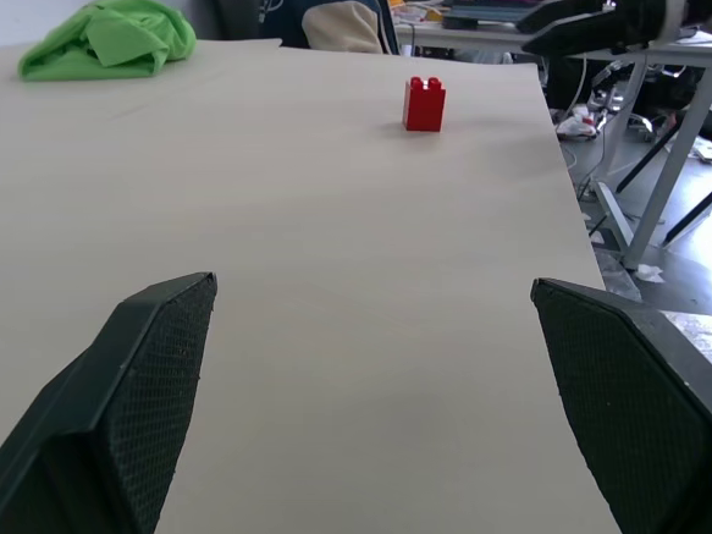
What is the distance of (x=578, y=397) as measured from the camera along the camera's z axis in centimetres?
8.5

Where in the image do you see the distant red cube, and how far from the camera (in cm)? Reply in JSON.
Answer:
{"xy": [425, 103], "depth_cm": 41.9}

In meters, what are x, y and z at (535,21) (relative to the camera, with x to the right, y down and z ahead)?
(0.161, -0.220, 0.429)

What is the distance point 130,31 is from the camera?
21.43 inches

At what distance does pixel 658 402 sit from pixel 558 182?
1.035 ft

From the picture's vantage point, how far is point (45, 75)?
0.547m

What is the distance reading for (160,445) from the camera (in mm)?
71

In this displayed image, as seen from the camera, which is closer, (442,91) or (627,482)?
(627,482)

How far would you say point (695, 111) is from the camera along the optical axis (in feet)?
3.724

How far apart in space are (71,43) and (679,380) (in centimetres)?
68.6

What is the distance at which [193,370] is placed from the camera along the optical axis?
8.7 centimetres

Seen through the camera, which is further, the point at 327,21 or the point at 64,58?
the point at 327,21

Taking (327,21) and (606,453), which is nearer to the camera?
(606,453)

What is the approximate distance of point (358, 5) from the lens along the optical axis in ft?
2.824

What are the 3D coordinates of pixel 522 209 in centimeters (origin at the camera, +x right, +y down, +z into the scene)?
(10.6, -3.7, 30.9)

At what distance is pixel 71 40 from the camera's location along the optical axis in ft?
1.827

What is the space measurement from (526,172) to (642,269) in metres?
1.172

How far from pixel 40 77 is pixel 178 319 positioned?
0.625m
